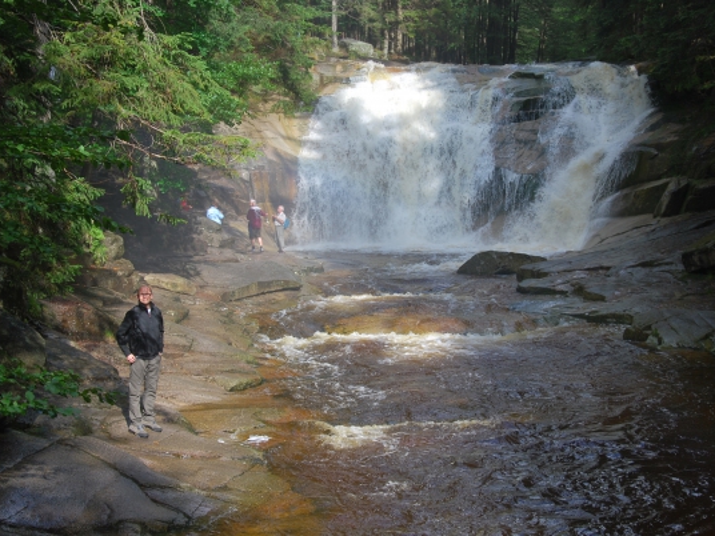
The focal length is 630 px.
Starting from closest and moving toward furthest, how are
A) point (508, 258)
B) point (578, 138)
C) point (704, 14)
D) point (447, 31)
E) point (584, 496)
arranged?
point (584, 496) < point (704, 14) < point (508, 258) < point (578, 138) < point (447, 31)

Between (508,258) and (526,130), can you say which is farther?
(526,130)

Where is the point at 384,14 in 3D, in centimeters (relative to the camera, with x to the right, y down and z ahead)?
(188, -1742, 4333)

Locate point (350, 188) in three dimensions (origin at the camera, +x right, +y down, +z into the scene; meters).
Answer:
(-0.32, -3.45, 27.46)

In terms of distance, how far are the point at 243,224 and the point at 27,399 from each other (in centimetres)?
2200

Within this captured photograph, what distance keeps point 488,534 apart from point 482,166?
21.1 metres

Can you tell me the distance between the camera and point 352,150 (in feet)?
92.3

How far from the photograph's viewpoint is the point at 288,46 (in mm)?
22250

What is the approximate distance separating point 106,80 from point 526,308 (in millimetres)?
9711

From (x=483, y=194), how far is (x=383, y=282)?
894 cm

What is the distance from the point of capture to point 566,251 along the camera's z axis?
20.9 metres

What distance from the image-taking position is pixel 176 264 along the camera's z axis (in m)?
18.3

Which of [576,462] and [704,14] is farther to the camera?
[704,14]

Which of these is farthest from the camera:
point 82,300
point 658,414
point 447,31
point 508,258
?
point 447,31

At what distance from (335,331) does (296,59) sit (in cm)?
1272

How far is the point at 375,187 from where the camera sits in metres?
27.4

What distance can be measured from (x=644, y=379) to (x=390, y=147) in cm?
1956

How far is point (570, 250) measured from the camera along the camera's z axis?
69.9ft

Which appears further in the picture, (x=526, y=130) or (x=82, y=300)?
(x=526, y=130)

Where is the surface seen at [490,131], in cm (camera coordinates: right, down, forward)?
(548, -564, 2604)

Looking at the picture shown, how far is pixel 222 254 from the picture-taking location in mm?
20732

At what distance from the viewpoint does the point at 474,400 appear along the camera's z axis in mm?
9427

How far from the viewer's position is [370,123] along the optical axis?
94.5ft
